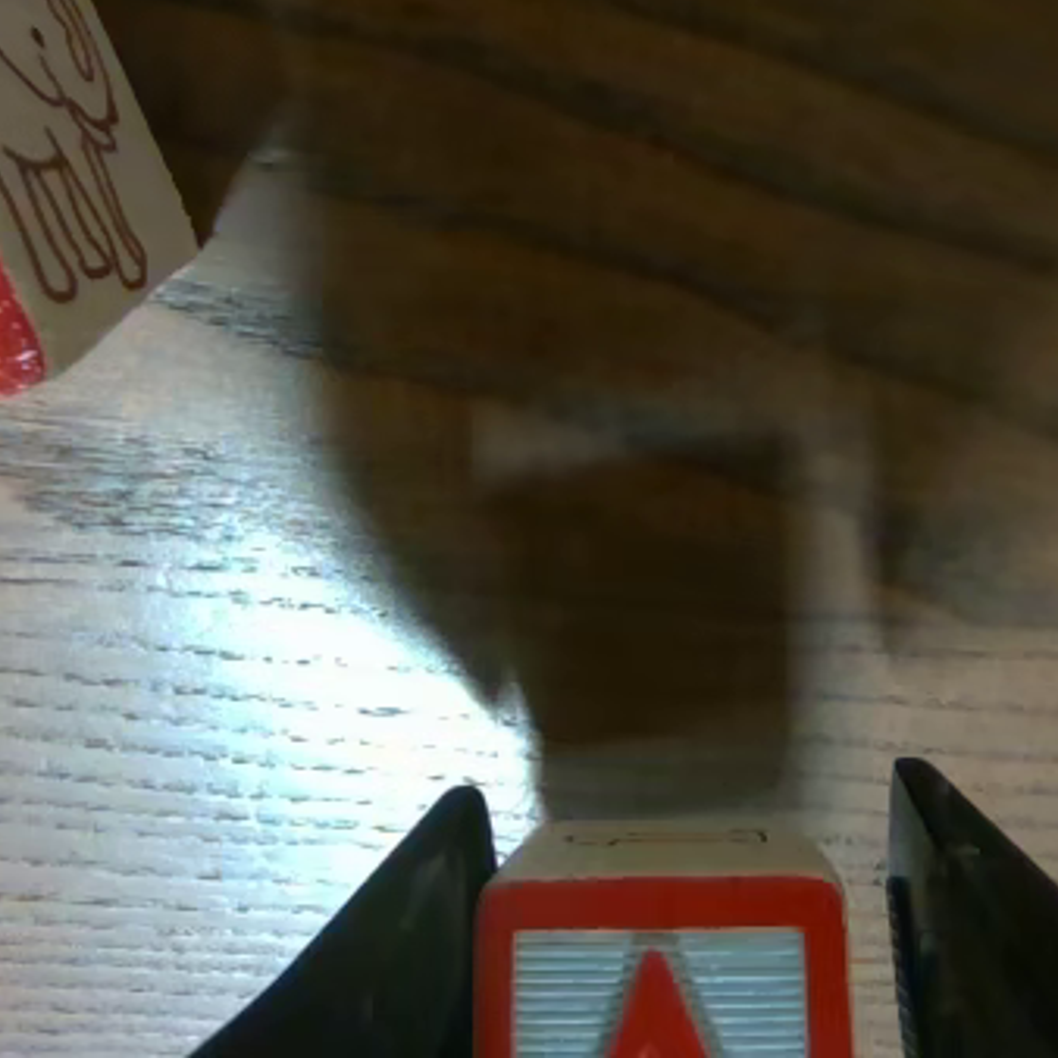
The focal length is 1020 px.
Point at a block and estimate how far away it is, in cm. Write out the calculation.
Location: (662, 928)
Opposite edges: (480, 940), (846, 940)
Span in pixels = 846 - 480 = 366 px
Actual span ≈ 2.8 cm
Distance = focal length · actual span / span in pixels = 1020 · 2.8 / 366 = 7.8 cm
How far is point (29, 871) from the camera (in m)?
0.11
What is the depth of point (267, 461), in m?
0.09
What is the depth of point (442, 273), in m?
0.09
